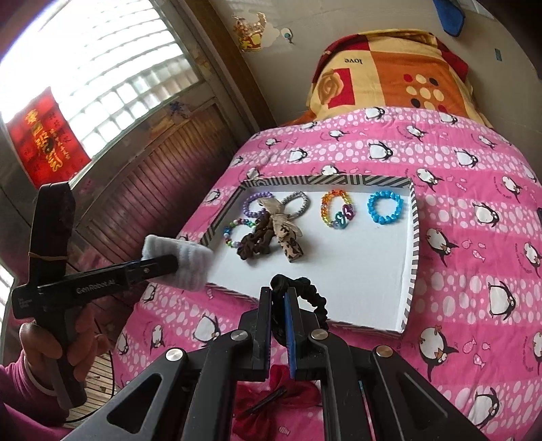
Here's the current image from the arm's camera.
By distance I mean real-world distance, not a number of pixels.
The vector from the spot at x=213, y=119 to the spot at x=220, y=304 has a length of 25.4 inches.
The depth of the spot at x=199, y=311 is 11.9 inches.
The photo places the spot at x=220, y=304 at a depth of 11.7 inches.
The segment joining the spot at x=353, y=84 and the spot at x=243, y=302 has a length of 23.9 inches.
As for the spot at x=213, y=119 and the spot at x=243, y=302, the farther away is the spot at x=213, y=119.
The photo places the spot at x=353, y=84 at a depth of 17.1 inches.
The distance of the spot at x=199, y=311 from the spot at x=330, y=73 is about 28.1 inches.
